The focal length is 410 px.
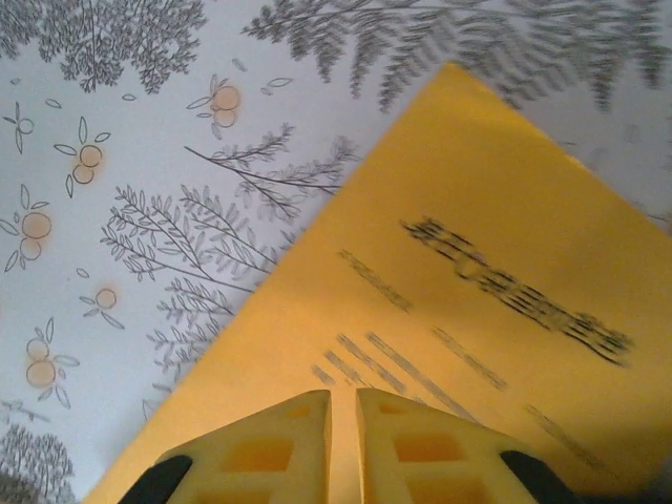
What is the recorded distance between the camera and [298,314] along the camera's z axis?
0.466ft

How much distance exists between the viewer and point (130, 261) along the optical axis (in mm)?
165

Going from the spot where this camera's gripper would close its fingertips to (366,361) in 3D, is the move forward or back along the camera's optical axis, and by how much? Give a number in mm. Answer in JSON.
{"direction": "forward", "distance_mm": 47}

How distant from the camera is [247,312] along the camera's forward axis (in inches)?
5.65

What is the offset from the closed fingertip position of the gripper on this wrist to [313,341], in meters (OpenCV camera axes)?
(-0.010, -0.005, 0.048)

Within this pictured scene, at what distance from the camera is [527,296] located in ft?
0.450

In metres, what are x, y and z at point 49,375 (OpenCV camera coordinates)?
(-0.120, 0.051, 0.167)

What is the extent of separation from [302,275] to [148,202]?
74 millimetres

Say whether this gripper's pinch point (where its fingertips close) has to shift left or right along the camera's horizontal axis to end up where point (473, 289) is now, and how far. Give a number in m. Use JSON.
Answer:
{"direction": "right", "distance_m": 0.044}

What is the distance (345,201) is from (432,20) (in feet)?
0.262

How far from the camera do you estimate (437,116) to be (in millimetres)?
138

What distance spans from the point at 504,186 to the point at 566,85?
0.170 feet

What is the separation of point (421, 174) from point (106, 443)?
16.3 cm

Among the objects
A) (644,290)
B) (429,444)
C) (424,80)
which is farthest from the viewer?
(424,80)

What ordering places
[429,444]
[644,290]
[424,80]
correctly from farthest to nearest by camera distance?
[424,80], [644,290], [429,444]

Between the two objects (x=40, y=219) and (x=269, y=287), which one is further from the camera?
(x=40, y=219)

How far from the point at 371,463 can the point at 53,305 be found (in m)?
0.162

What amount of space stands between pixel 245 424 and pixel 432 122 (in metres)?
0.110

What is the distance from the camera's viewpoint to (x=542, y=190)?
0.446ft

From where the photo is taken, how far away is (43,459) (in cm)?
16.7

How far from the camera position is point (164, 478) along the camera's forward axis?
5.8cm

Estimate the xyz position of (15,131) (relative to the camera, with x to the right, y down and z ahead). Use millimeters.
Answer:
(-136, -50, 170)

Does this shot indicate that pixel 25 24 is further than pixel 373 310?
Yes

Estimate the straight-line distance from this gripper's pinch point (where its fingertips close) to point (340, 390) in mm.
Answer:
49

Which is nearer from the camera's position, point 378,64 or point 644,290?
point 644,290

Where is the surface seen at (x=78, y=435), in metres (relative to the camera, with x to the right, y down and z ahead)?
(-0.107, 0.075, 0.166)

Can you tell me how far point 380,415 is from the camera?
0.251 ft
